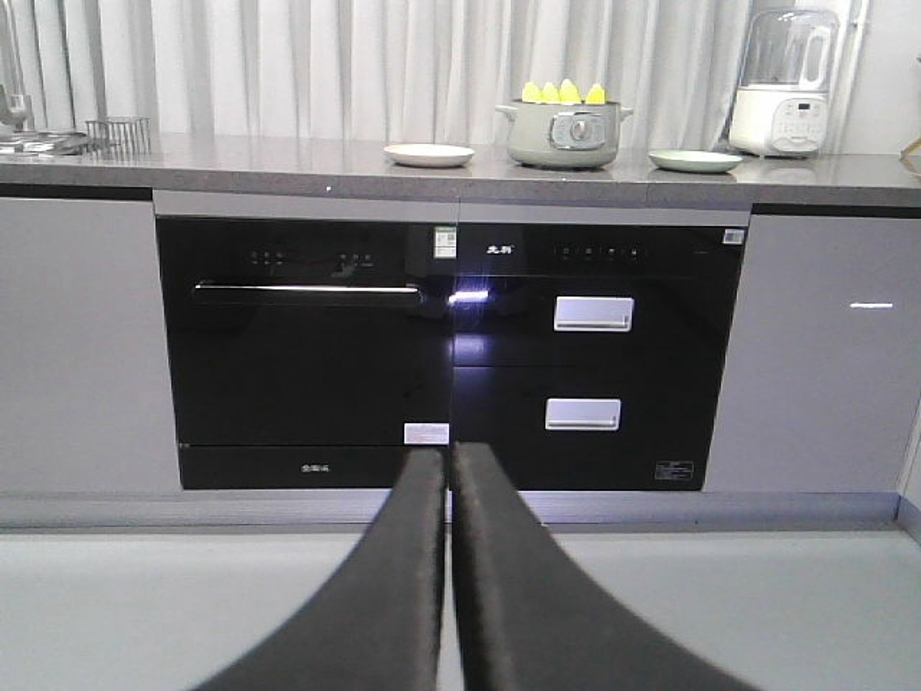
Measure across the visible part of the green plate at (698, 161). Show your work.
True size ~ 17.6 cm
Edges: (649, 159), (736, 164)
Size in the image = sqrt((736 - 649)**2 + (164 - 159)**2) = 87 px
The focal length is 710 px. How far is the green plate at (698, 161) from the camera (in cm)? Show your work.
Depth = focal length * true size / size in the image = 710 * 17.6 / 87 = 143.6 cm
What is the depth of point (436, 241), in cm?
141.6
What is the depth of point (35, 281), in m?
1.395
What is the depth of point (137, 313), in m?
1.428
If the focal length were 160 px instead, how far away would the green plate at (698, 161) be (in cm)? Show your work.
Depth = focal length * true size / size in the image = 160 * 17.6 / 87 = 32.4 cm
